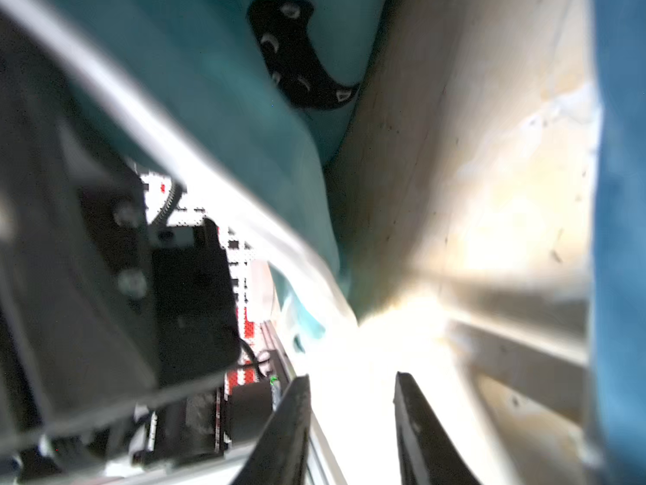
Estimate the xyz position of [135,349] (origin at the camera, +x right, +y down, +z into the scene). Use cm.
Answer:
(-4.4, 2.4, 7.3)

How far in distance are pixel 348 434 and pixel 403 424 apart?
5.01 inches

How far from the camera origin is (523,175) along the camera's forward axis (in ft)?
0.249

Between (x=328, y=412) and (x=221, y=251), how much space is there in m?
0.165

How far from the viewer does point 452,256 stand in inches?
4.09

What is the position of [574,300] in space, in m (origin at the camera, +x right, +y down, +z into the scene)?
(0.060, 0.013, 0.065)

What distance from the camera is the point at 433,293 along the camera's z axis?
114 mm

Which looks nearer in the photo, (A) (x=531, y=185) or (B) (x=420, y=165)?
(A) (x=531, y=185)

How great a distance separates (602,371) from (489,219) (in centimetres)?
4.4

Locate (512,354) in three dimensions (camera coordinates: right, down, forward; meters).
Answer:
(0.055, 0.030, 0.081)

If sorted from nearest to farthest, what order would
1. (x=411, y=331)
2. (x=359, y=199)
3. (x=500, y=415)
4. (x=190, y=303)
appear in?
(x=500, y=415)
(x=190, y=303)
(x=411, y=331)
(x=359, y=199)

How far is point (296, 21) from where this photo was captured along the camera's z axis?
0.397 feet

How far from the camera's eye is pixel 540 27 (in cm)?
6.8

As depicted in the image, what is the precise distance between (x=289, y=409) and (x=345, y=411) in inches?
5.37

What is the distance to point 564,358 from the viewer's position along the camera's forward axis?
6.7 cm

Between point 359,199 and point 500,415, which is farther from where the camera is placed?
point 359,199

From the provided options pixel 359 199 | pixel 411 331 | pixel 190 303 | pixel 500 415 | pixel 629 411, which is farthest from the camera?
pixel 359 199

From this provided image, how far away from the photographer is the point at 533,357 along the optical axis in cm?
7.5

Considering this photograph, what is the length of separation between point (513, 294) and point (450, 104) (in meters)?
0.066

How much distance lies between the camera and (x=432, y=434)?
0.223 feet

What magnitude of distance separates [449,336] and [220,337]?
0.082 m

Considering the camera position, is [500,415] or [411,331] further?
[411,331]

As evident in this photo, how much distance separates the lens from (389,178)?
14.5 centimetres
